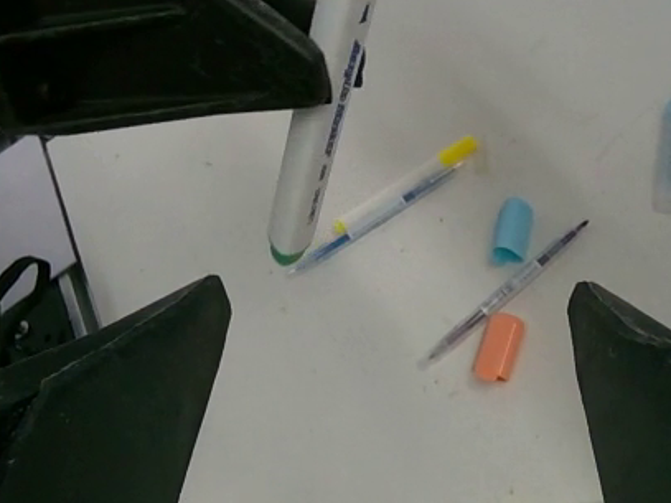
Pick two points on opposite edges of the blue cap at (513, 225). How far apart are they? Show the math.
Real span ≈ 4.4 cm
Edges: (507, 263), (518, 198)
Span in pixels = √((518 - 507)² + (263 - 198)²) = 66 px
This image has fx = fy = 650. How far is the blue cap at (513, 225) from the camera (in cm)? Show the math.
Depth = focal length × real span / span in pixels = 650 × 4.4 / 66 = 43.3 cm
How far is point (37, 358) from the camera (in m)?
0.097
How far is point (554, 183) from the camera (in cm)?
45.5
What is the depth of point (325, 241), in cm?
48.6
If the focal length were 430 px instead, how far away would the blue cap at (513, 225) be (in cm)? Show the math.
Depth = focal length × real span / span in pixels = 430 × 4.4 / 66 = 28.7 cm
